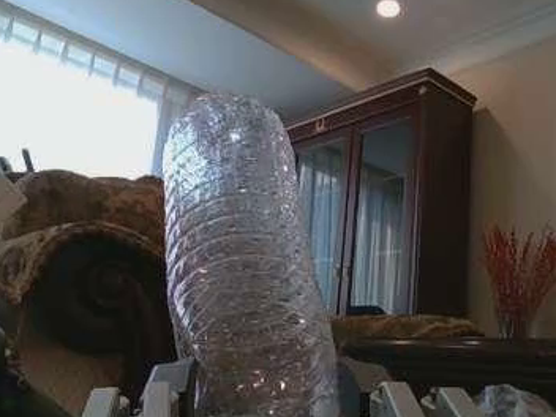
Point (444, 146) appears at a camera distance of 325.3 centimetres.
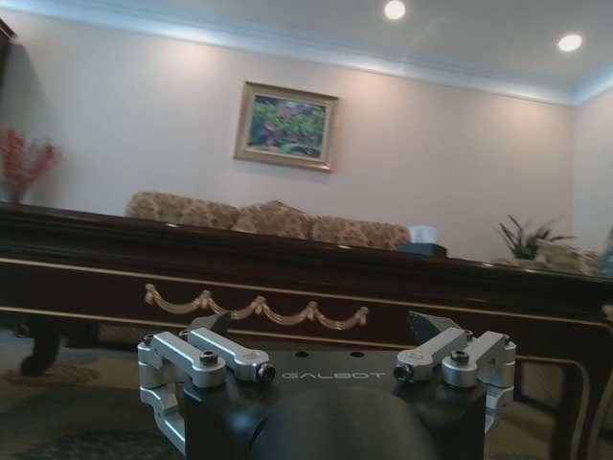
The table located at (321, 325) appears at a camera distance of 78.6 centimetres.
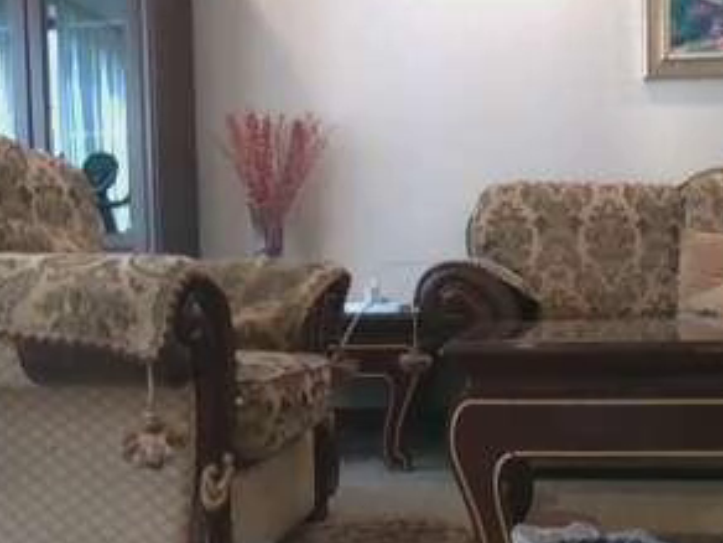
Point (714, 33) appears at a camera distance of 371.3 centimetres.
